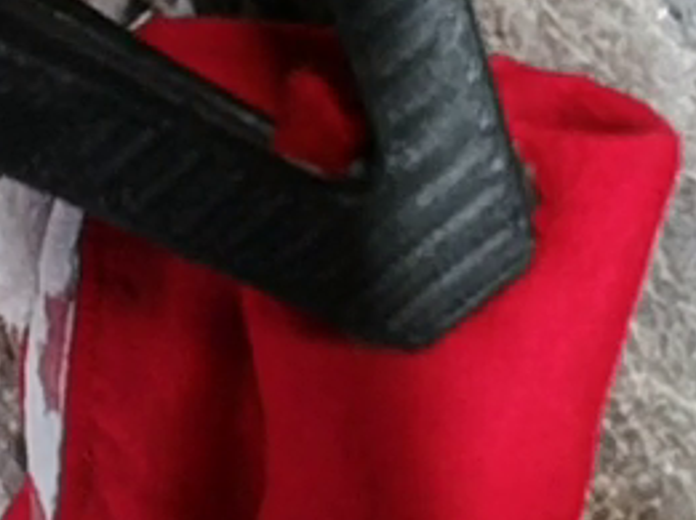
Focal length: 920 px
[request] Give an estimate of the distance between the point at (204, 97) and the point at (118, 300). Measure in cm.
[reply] 3.5
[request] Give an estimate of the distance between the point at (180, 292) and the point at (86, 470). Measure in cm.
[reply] 2.7
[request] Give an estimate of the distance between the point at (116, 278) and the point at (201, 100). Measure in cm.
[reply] 3.4
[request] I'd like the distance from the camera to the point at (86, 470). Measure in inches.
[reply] 4.1
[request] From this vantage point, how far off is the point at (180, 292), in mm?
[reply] 95
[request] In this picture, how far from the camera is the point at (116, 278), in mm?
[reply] 97
